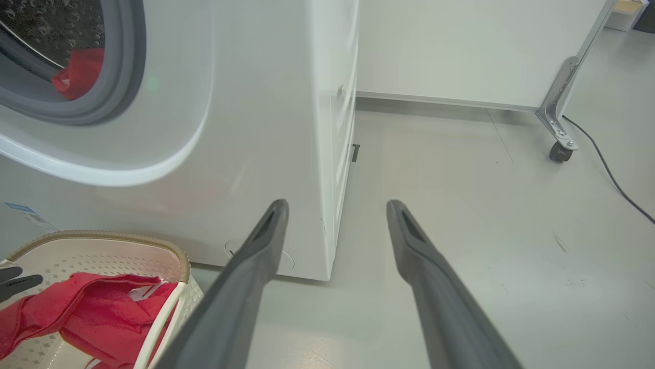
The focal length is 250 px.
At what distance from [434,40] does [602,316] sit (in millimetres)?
680

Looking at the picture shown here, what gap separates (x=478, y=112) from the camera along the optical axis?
0.840 meters

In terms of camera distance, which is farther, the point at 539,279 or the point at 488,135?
the point at 488,135

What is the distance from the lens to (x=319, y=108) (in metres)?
0.203

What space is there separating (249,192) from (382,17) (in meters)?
0.611

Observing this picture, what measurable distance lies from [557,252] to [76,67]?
0.786 m

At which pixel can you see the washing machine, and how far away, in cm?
(255,103), 20.4 cm

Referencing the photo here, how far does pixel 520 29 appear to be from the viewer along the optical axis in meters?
0.586

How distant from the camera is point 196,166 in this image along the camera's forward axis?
0.859 ft

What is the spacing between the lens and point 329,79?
228mm

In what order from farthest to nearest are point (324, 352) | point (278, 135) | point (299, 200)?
point (324, 352) > point (299, 200) > point (278, 135)

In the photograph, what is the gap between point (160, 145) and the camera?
0.267m

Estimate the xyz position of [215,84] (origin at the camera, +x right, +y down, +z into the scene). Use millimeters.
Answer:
(-90, -96, 199)

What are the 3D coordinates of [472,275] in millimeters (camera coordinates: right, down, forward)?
(255, 128, 432)

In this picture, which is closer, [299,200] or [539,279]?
[299,200]

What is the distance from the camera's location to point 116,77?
0.219m

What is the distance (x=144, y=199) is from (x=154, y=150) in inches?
3.15

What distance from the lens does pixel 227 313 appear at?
0.061 metres

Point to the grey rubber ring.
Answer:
(127, 61)
